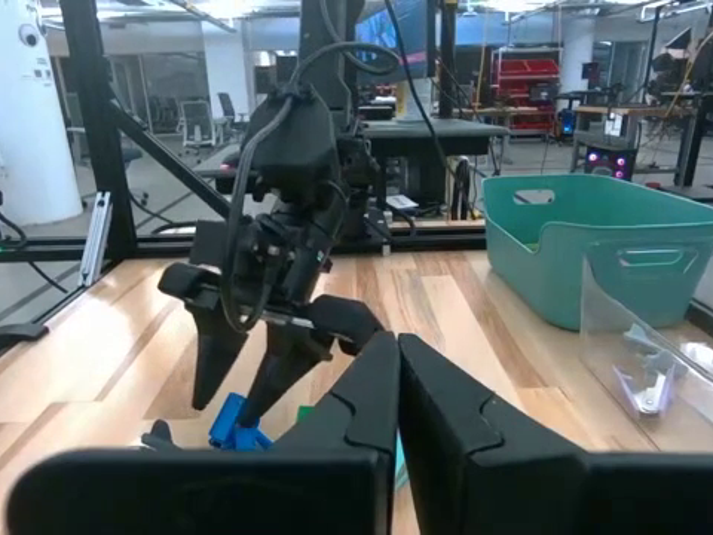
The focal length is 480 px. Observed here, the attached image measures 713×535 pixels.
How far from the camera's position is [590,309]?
1.491ft

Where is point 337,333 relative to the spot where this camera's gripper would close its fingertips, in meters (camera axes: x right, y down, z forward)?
(-0.021, 0.025, 0.211)

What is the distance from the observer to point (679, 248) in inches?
18.26

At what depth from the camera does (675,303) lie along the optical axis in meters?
0.495

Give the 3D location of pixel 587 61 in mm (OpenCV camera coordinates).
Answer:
(2075, -1849, 4386)

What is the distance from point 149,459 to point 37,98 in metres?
3.292

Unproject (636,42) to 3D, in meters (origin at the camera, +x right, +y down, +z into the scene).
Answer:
(2.454, -1.973, 4.279)

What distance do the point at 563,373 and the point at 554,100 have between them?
14.642 feet

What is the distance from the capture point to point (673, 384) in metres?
0.400

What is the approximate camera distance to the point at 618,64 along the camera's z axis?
436.4 centimetres

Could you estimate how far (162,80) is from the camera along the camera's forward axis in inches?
159.75

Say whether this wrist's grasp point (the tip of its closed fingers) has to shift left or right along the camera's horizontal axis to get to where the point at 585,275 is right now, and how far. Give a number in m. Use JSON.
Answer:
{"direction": "right", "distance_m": 0.200}

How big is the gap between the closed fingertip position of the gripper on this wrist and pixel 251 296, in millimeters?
231

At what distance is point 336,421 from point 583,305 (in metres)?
0.448

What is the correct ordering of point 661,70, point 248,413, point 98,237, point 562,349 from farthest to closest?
point 661,70, point 98,237, point 562,349, point 248,413

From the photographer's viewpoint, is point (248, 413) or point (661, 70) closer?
point (248, 413)

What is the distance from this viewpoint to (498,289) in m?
0.612

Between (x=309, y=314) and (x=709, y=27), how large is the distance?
469.7 centimetres

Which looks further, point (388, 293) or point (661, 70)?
point (661, 70)

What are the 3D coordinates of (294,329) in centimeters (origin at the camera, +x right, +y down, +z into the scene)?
(-4.2, 4.1, 32.7)

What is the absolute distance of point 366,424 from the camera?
0.214ft

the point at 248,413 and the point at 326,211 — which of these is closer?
the point at 248,413

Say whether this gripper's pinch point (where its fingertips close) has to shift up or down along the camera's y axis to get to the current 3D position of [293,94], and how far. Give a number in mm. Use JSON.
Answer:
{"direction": "up", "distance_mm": 135}

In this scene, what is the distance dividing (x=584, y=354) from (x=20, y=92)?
3143 mm

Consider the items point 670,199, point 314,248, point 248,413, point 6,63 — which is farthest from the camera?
point 6,63

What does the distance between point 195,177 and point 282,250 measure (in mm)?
433

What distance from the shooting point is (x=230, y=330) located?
1.204ft
